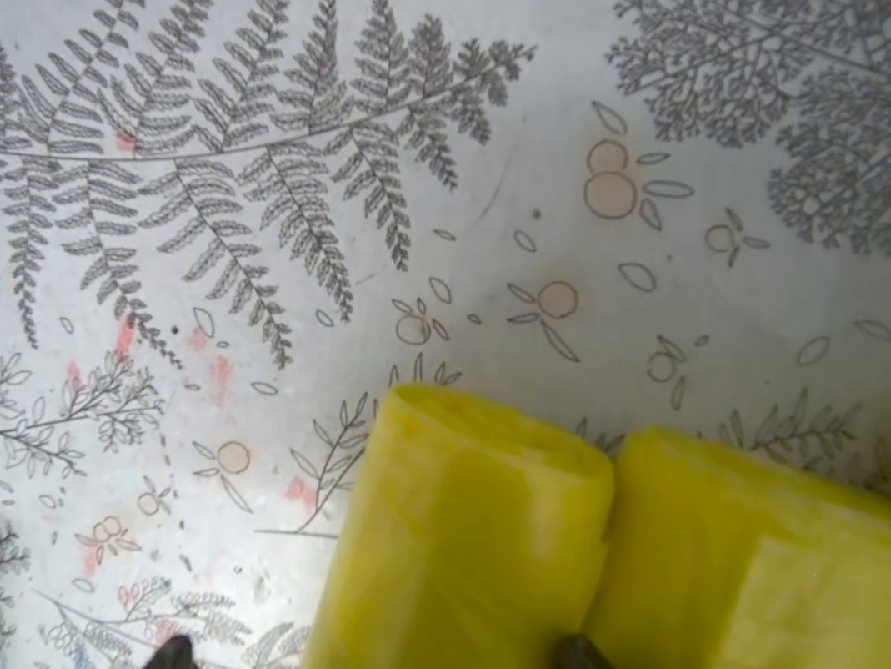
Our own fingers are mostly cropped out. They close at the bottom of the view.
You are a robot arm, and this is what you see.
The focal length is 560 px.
fingertip offset to the end roll near (450, 540)	Right: 1.1 centimetres, then up: 2.2 centimetres, then forward: 0.5 centimetres.
